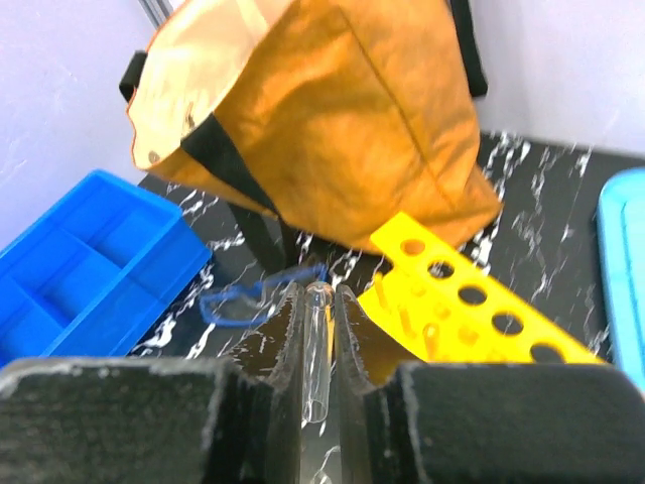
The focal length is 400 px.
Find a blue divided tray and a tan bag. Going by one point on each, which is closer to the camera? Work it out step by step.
Blue divided tray: pixel (621, 206), depth: about 39.9 cm
Tan bag: pixel (339, 98), depth: about 30.1 cm
Compare the depths: 30.1 < 39.9
Closer: tan bag
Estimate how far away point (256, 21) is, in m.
0.37
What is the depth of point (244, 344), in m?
0.09
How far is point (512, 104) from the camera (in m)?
0.47
